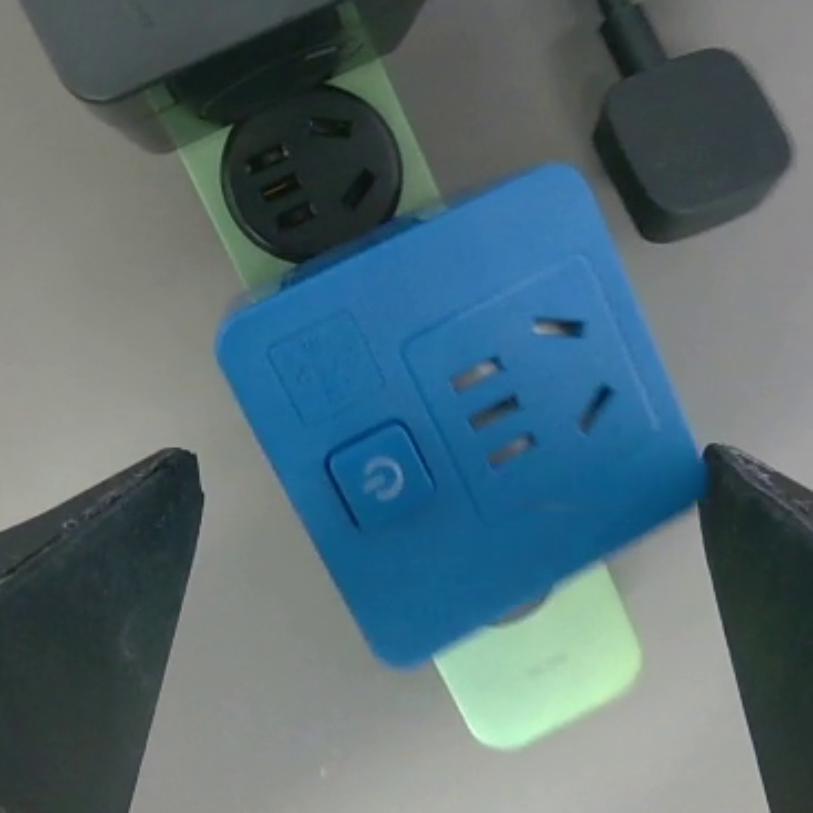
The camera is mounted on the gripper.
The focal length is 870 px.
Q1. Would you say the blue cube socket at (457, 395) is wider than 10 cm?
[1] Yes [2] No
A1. 2

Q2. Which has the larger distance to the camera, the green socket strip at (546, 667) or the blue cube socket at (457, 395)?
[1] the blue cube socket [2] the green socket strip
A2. 2

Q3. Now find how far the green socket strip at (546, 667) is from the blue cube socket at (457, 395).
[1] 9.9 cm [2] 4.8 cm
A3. 1

